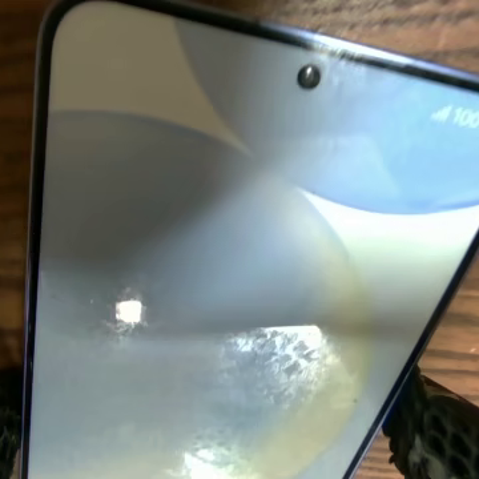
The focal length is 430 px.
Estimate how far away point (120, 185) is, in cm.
7.0
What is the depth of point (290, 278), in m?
0.077
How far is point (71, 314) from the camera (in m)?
0.080
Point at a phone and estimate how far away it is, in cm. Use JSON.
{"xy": [280, 165], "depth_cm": 6.9}
